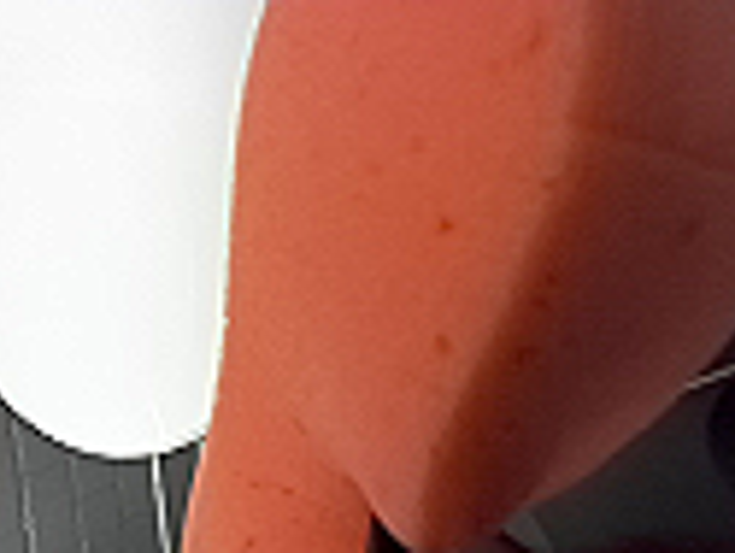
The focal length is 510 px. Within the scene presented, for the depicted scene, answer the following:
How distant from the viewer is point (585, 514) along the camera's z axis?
38.8cm

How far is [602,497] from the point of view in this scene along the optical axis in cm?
38.1

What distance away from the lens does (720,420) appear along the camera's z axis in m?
0.34

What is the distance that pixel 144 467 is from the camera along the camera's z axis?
0.96 meters

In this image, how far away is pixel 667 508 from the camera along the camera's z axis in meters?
0.36

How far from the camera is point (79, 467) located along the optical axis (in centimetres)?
86.3

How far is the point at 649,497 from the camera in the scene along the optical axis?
365 mm

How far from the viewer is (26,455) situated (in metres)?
0.79

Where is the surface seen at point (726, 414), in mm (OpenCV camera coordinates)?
(226, 88, 342)

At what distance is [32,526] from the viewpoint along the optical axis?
0.80m
